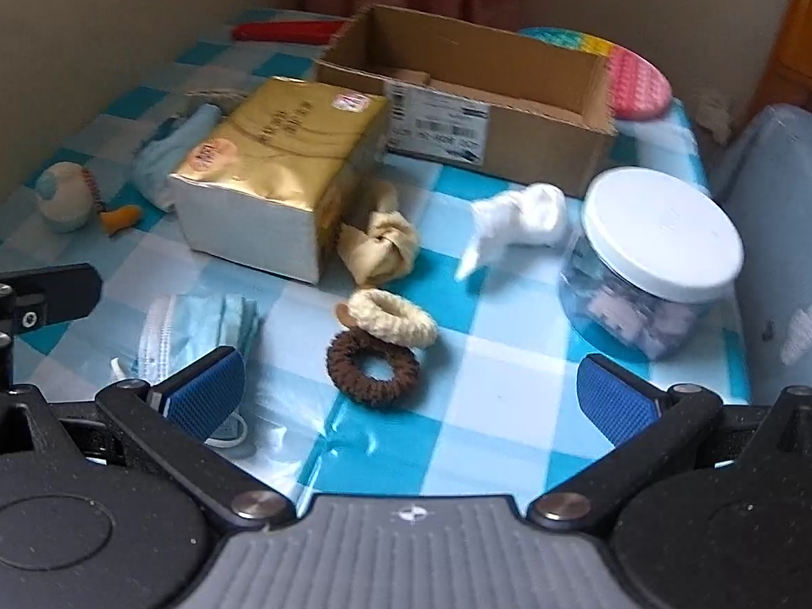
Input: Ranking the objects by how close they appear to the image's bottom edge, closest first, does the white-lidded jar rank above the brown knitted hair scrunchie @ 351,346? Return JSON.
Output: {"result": "no"}
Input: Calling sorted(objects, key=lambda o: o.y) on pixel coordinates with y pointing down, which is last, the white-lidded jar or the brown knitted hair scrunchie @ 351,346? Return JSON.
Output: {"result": "the brown knitted hair scrunchie"}
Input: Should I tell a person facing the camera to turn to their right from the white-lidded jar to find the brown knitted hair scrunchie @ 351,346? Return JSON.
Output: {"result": "yes"}
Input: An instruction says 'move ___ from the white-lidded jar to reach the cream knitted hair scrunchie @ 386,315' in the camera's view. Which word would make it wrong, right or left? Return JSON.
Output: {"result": "right"}
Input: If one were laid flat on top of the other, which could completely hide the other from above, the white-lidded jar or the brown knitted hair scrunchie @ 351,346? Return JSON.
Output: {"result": "the white-lidded jar"}
